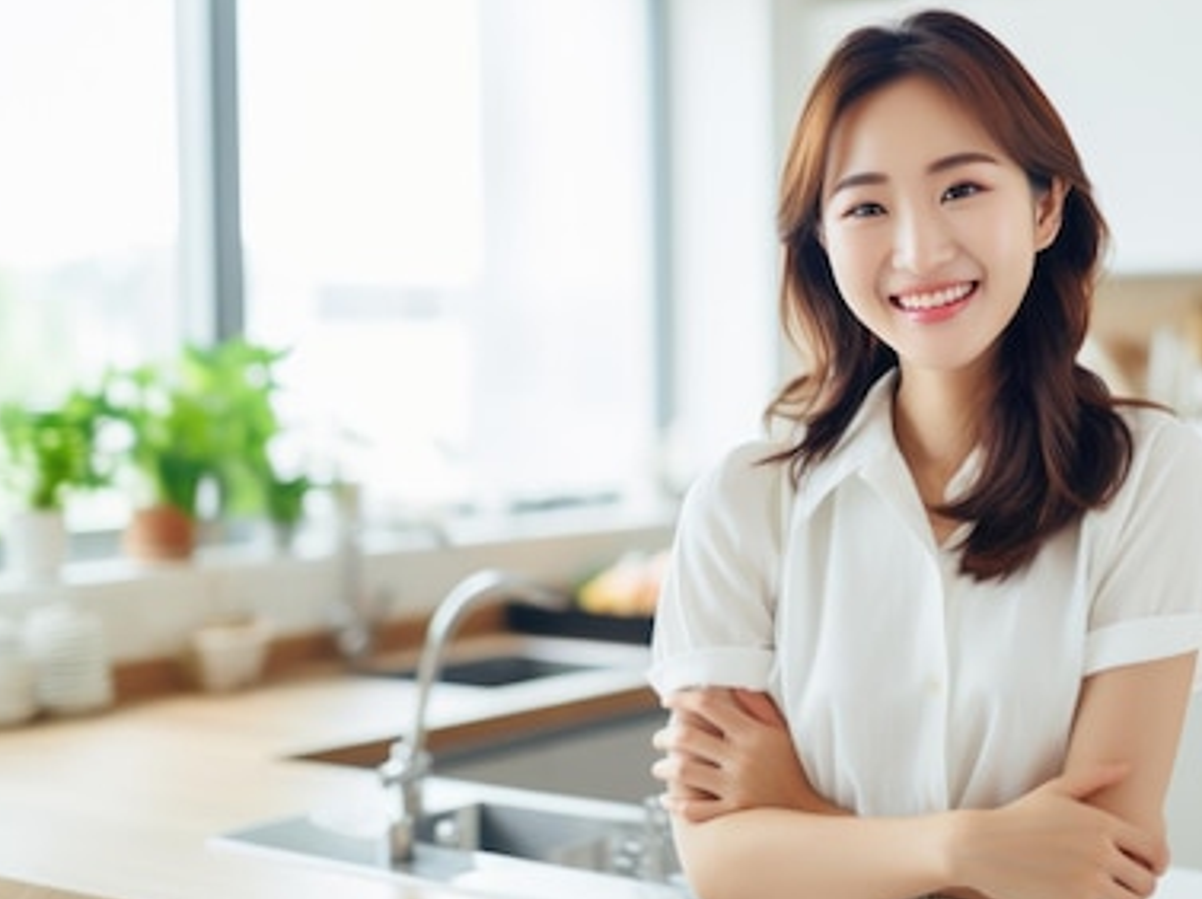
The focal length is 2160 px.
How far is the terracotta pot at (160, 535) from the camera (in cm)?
372.6
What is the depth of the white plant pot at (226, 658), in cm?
368.4
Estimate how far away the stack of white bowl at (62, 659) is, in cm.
341.0
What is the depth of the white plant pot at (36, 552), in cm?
349.4
